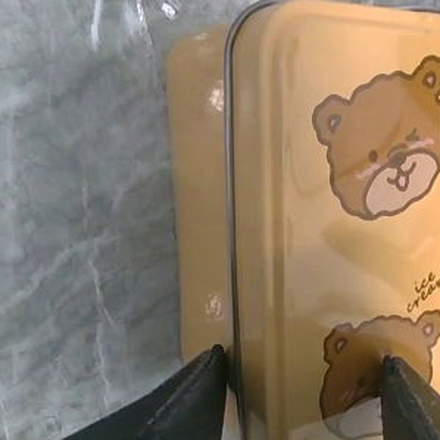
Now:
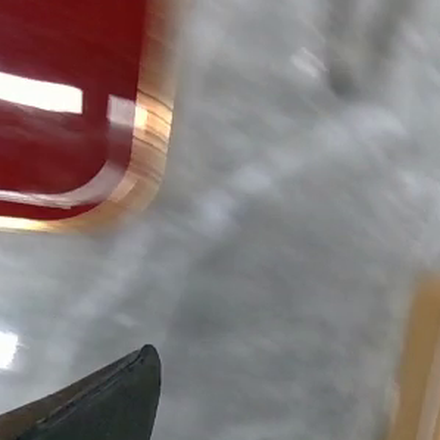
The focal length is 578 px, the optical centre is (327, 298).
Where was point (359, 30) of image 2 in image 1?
out of view
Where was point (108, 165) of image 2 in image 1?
out of view
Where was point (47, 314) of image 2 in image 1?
out of view
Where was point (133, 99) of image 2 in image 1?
out of view
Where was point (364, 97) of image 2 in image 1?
out of view
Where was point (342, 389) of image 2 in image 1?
[55, 310]
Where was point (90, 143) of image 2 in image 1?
out of view
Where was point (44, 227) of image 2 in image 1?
out of view
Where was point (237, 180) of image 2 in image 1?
out of view
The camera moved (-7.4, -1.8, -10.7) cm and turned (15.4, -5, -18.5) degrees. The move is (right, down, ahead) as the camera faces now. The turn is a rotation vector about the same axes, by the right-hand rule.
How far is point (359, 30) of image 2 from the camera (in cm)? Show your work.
Match in image 1: out of view, so can't triangulate
Depth ≈ 24.0 cm
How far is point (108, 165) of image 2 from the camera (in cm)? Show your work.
Match in image 1: out of view, so can't triangulate
Depth ≈ 21.3 cm
